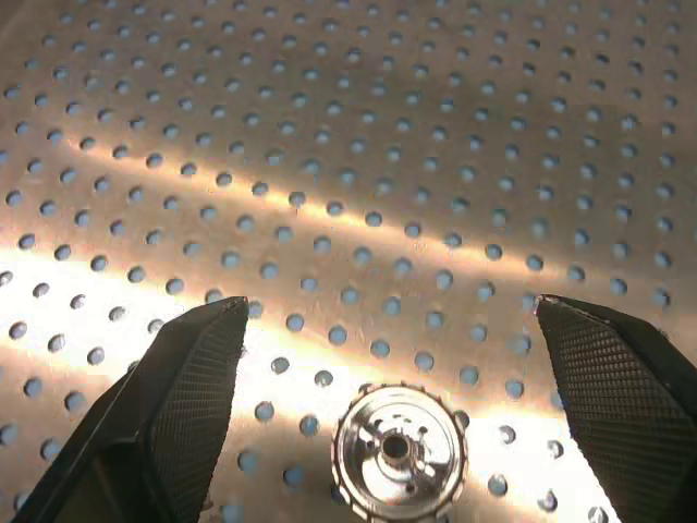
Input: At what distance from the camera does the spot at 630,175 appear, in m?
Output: 0.190 m
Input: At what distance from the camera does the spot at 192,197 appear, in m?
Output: 0.182 m
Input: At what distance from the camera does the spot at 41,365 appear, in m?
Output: 0.157 m
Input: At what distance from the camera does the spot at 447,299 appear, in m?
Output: 0.169 m
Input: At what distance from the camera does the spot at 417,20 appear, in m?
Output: 0.221 m
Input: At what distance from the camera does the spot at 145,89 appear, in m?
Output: 0.202 m
